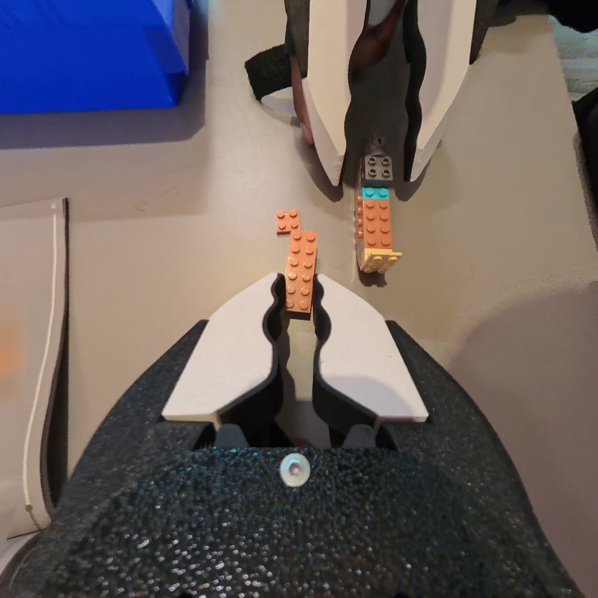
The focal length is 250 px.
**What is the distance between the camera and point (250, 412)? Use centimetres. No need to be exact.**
7 centimetres

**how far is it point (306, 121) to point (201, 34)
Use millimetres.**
140 millimetres

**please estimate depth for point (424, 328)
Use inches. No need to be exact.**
6 inches

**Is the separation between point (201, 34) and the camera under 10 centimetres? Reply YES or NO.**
NO

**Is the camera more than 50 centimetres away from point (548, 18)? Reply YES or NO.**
NO

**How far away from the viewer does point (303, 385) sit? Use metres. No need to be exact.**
0.14 metres

